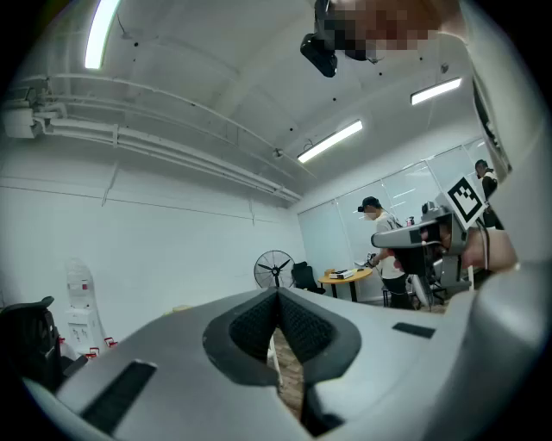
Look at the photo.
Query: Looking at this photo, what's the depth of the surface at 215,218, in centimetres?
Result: The camera is 219.4 centimetres from the surface at 215,218.
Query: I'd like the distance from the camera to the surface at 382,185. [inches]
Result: Roughly 92.1 inches.
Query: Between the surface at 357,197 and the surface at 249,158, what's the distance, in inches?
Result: They're about 111.2 inches apart.
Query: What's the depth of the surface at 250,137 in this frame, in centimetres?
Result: Close to 268.1 centimetres.
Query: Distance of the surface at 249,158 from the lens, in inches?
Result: That's 123.5 inches.
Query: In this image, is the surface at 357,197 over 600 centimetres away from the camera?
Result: No.
